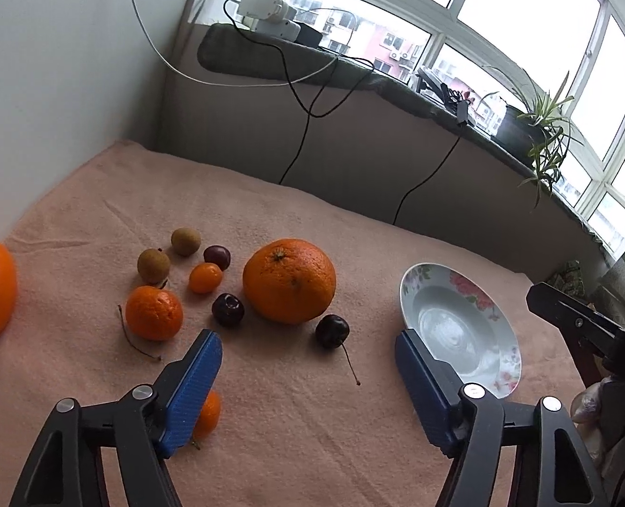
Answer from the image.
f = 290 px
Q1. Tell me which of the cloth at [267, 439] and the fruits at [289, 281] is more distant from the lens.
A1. the fruits

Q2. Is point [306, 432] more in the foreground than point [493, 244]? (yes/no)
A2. yes

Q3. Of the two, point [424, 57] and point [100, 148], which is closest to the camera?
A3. point [100, 148]

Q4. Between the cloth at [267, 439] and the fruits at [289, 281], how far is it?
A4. about 11.0 centimeters

